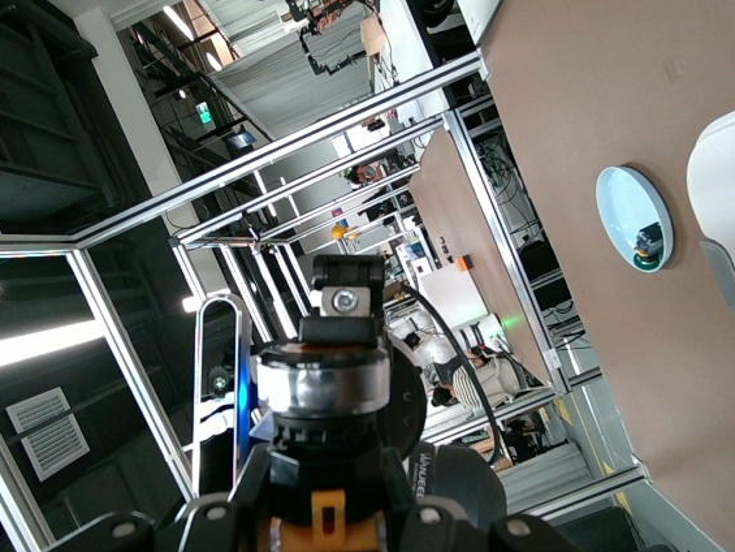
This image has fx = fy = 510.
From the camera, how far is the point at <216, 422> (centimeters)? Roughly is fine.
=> Roughly 25 centimeters from the viewpoint.
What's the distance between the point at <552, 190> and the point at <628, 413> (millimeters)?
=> Estimated: 609 millimeters.
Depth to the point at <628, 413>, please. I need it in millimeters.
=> About 1272 millimeters.
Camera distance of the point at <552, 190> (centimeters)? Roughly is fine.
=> Close to 116 centimeters.
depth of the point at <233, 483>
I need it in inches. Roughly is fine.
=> Its depth is about 9 inches.
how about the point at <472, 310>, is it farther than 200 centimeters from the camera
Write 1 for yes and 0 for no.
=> 1
